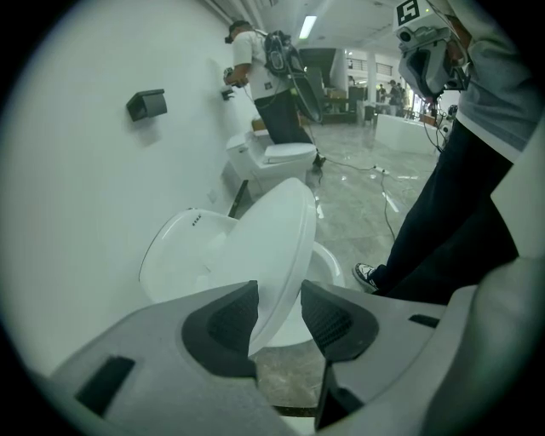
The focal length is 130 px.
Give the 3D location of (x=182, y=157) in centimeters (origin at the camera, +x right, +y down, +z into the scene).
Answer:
(-57.6, -37.0, 64.2)

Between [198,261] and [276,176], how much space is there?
0.908 meters

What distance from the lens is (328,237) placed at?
89.9 centimetres

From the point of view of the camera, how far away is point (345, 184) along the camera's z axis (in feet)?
4.186

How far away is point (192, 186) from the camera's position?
72.8 cm

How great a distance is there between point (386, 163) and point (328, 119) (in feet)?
10.644

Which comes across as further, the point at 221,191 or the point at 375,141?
the point at 375,141

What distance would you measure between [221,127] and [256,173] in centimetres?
64.5

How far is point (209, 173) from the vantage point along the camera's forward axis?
2.978ft

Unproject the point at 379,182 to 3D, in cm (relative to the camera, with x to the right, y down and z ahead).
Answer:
(115.2, -40.6, 120.8)

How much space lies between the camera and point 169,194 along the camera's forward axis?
565mm

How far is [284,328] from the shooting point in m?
0.269

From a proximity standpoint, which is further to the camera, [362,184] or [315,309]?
[362,184]

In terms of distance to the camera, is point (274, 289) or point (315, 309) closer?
point (315, 309)

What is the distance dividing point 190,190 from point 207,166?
0.277 meters

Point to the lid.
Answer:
(278, 239)

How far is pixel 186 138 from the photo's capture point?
660mm

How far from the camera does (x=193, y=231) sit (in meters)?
0.392
